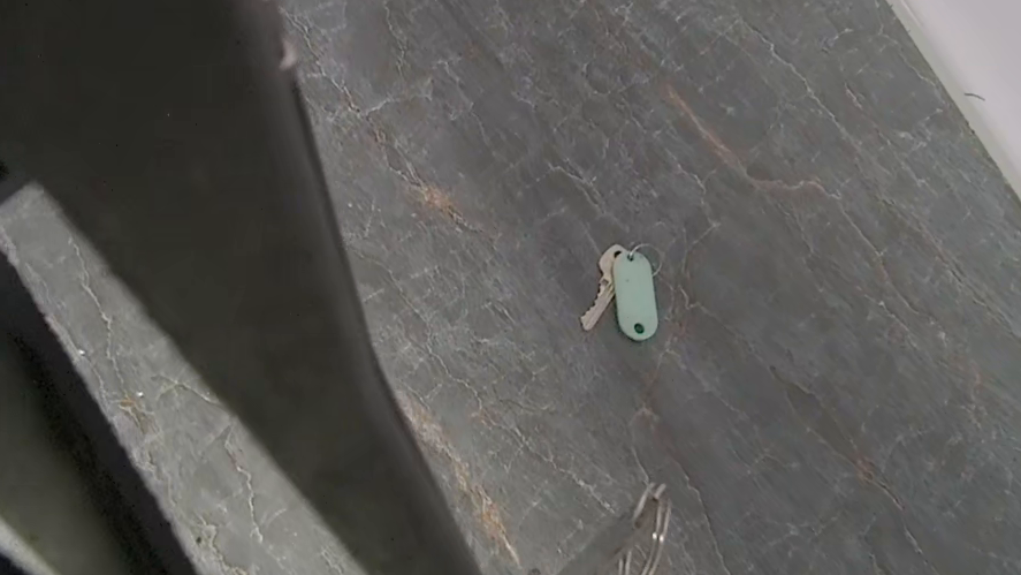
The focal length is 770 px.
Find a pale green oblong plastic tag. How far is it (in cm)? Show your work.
Location: (637, 280)
Edge pixels: (628, 251), (641, 340)
Size in the image = sqrt((641 - 628)^2 + (340 - 251)^2) = 90 px
True size ≈ 4.8 cm
Depth = focal length * true size / size in the image = 770 * 4.8 / 90 = 41.1 cm
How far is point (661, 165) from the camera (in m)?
0.459
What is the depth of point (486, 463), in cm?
38.5
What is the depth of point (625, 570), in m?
0.381
